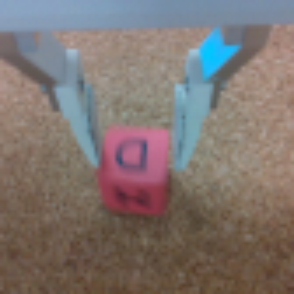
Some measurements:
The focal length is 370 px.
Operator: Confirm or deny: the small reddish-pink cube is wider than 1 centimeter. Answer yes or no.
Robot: Yes.
